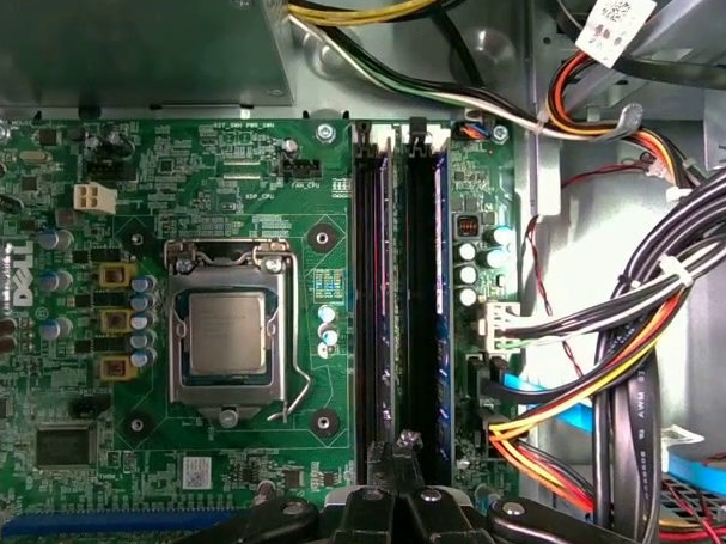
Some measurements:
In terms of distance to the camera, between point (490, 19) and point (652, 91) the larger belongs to point (490, 19).
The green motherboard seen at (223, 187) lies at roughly 19.4 cm from the camera.
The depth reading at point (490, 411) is 18.7 cm.
